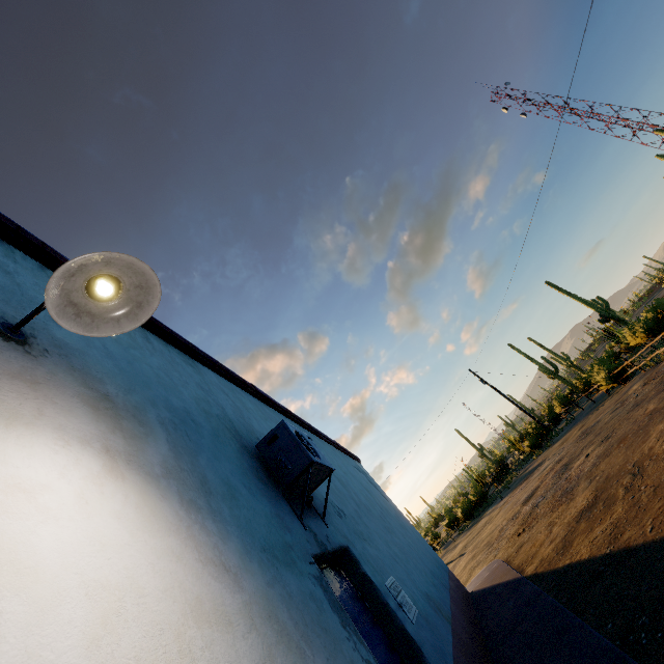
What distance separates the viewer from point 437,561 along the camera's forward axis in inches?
351

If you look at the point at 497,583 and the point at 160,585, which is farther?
the point at 497,583

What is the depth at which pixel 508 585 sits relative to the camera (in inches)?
285

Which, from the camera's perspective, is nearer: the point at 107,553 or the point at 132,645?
the point at 132,645

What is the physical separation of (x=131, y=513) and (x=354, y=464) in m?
9.64

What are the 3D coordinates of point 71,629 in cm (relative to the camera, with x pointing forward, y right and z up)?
(93, -73, -83)

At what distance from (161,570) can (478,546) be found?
17.8 m

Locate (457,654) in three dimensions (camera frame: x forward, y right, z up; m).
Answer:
(3.85, 1.45, -3.74)

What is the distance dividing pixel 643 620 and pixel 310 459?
3543 mm

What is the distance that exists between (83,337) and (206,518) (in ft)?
4.77

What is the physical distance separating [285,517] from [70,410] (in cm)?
187

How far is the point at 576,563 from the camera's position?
17.6 feet

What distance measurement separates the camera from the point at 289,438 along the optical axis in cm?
330

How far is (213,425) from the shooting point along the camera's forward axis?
9.77ft

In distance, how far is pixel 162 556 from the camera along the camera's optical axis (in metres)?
1.38

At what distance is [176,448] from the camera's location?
215cm

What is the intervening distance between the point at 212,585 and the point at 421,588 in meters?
4.72

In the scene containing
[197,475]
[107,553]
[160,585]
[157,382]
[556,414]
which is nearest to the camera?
[107,553]

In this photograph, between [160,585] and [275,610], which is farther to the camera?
[275,610]

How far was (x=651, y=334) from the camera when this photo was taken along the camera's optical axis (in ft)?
76.7

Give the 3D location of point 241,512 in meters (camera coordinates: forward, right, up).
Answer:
(2.21, -0.61, -1.20)

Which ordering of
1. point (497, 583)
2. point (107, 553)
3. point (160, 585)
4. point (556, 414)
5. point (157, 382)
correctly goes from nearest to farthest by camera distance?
point (107, 553)
point (160, 585)
point (157, 382)
point (497, 583)
point (556, 414)

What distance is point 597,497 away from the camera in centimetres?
697
